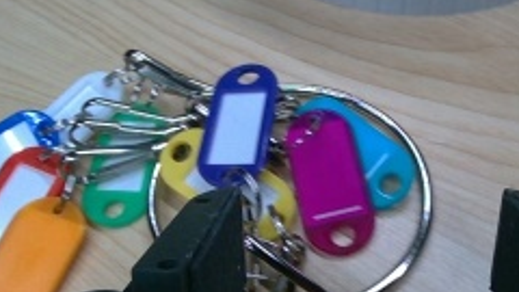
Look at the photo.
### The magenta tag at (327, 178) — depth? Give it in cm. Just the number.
14.2

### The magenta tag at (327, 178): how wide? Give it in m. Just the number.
0.020

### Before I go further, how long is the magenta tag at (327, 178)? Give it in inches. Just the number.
1.8

